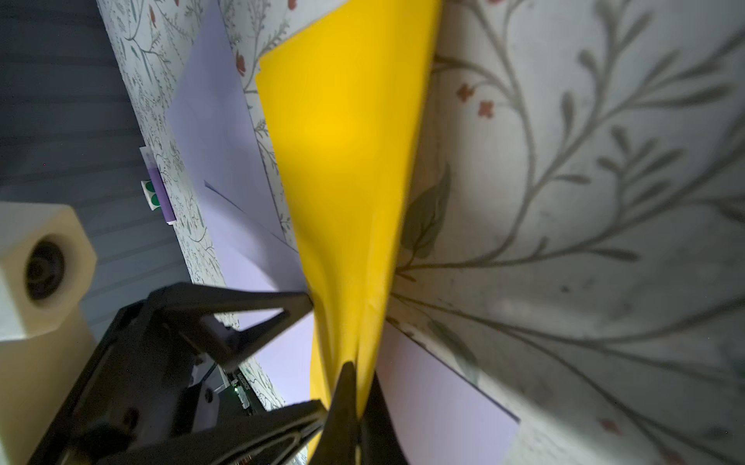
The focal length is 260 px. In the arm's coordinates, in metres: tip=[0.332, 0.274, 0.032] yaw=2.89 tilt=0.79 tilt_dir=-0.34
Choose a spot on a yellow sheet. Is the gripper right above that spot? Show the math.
Yellow sheet: at (342, 81)
Where the gripper would land: (403, 339)
Gap right in the picture ≈ -0.028 m
Gap up in the picture ≈ 0.092 m
Picture right, in the arm's axes = (cos(yaw), sin(yaw)) = (cos(2.89), sin(2.89)) = (-0.969, 0.249)
Picture up, in the arm's axes = (-sin(yaw), cos(yaw)) = (-0.249, -0.969)
Move = gap right × picture right + gap up × picture up = -0.028 × (-0.969, 0.249) + 0.092 × (-0.249, -0.969) = (0.004, -0.096) m
Goal = tip + move = (0.332, 0.274) + (0.004, -0.096) = (0.336, 0.178) m
Distance to move = √(0.004² + (-0.096)²) = 0.096 m
Lined up (within 0.02 m)? 0.096 ≥ 0.02, so no
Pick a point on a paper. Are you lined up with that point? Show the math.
Paper: at (208, 117)
Where the gripper would land: (403, 339)
Gap right in the picture ≈ -0.190 m
Gap up in the picture ≈ 0.078 m
Picture right, in the arm's axes = (cos(yaw), sin(yaw)) = (cos(2.89), sin(2.89)) = (-0.969, 0.249)
Picture up, in the arm's axes = (-sin(yaw), cos(yaw)) = (-0.249, -0.969)
Move = gap right × picture right + gap up × picture up = -0.190 × (-0.969, 0.249) + 0.078 × (-0.249, -0.969) = (0.165, -0.123) m
Goal = tip + move = (0.332, 0.274) + (0.165, -0.123) = (0.497, 0.151) m
Distance to move = √(0.165² + (-0.123)²) = 0.206 m
Lined up (within 0.02 m)? 0.206 ≥ 0.02, so no
